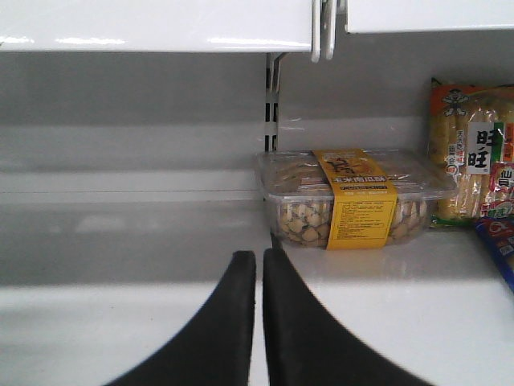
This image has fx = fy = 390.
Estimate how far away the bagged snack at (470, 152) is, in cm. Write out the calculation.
Physical size: about 18.7 cm
Edges: (468, 223), (472, 86)
Size in pixels = sqrt((472 - 468)^2 + (223 - 86)^2) = 137 px
Distance = focal length * physical size / size in pixels = 390 * 18.7 / 137 = 53.2 cm
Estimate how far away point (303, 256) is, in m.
0.49
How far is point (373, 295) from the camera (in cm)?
42.8
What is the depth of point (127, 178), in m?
0.62
